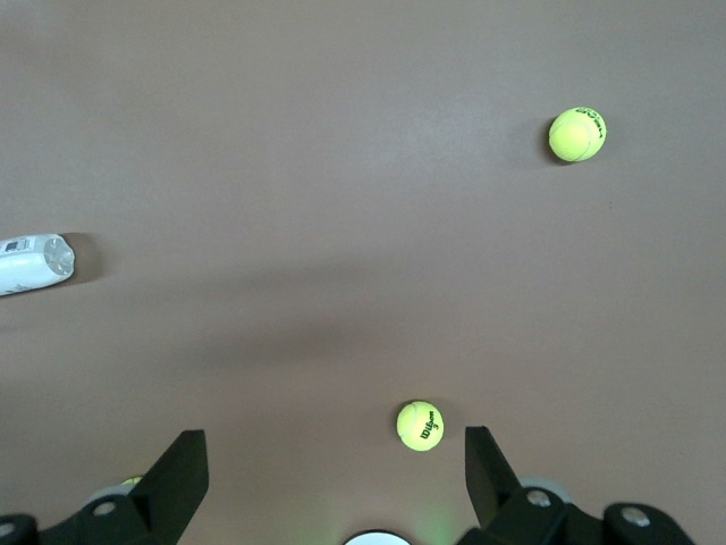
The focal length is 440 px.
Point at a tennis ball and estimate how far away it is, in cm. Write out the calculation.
Position in the image: (579, 131)
Edge pixels: (558, 116), (595, 153)
Size in pixels = √((595 − 558)² + (153 − 116)²) = 52 px
True size ≈ 6.6 cm
Distance from the camera = focal length × true size / size in pixels = 440 × 6.6 / 52 = 55.8 cm
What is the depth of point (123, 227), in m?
0.640
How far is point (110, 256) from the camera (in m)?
0.649
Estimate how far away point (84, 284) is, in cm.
65.8
